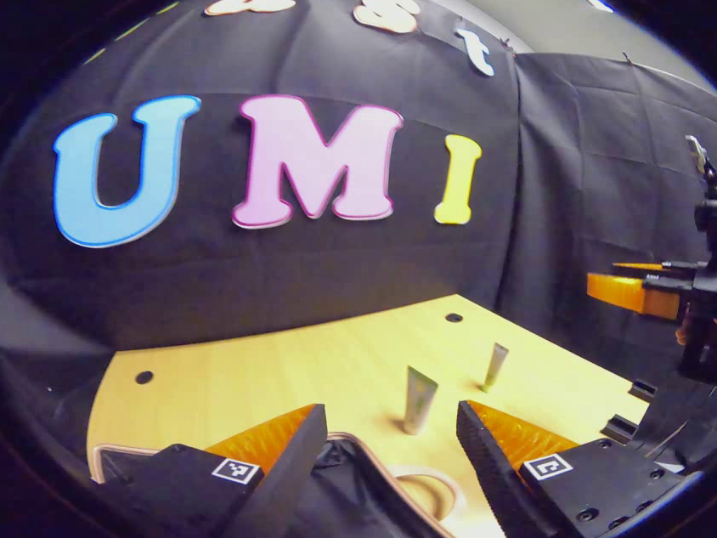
1. Camera-wise, the point at 359,338 or the point at 522,158, which is closer?
(a) the point at 522,158
(b) the point at 359,338
b
2. How far apart, point to point, are the point at 359,338 and the point at 303,127?
(a) 87 cm
(b) 55 cm
(c) 35 cm
(d) 22 cm
b
3. Where along the depth axis is the point at 467,245, counting from the camera?
(a) 80 cm
(b) 249 cm
(c) 46 cm
(d) 141 cm
a
4. Quick check: how far is the point at 522,158 from the point at 467,245?
(a) 45 cm
(b) 75 cm
(c) 124 cm
a
